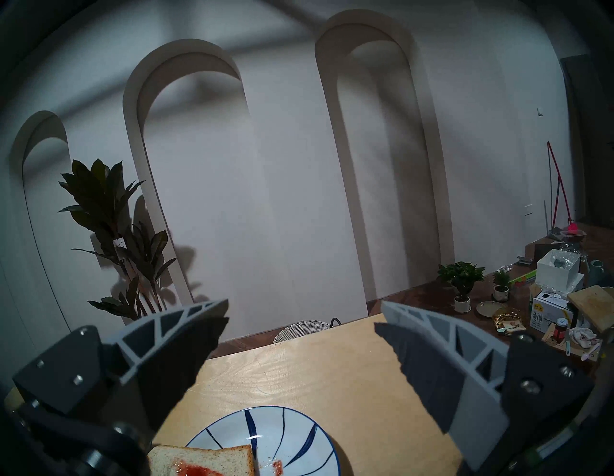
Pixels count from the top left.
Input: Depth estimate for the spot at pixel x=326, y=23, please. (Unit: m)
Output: The distance between the lens and the spot at pixel x=326, y=23 is 1.37 meters.
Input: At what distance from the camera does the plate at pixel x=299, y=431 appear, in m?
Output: The depth of the plate at pixel x=299, y=431 is 0.26 meters.
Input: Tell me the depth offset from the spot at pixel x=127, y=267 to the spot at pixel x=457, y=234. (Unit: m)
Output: The extra depth of the spot at pixel x=457, y=234 over the spot at pixel x=127, y=267 is 0.34 meters.
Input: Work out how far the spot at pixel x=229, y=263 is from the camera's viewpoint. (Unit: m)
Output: The spot at pixel x=229, y=263 sits 1.75 meters from the camera.
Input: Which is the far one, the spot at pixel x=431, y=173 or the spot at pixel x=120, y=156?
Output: Of the spot at pixel x=431, y=173 and the spot at pixel x=120, y=156, the one with the larger depth is the spot at pixel x=431, y=173.
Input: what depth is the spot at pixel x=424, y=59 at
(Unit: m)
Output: The estimated depth of the spot at pixel x=424, y=59 from the camera is 1.46 meters.
